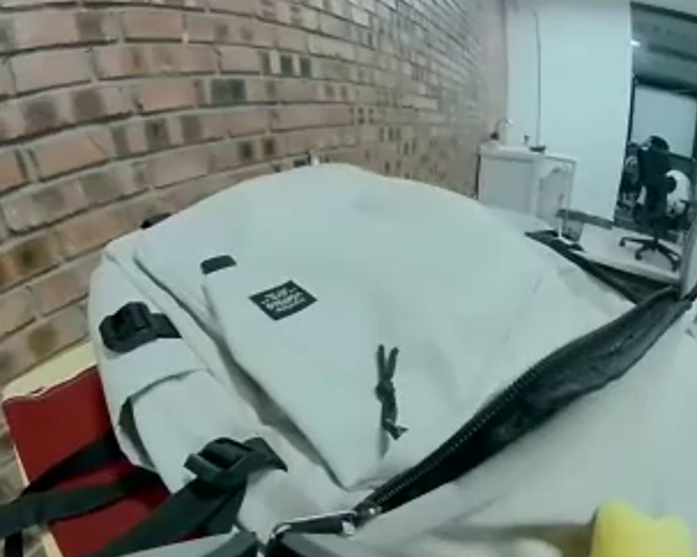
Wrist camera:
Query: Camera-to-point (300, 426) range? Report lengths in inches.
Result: 6.4
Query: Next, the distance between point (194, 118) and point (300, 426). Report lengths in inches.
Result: 23.4
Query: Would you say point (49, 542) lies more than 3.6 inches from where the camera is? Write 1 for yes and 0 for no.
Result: 1
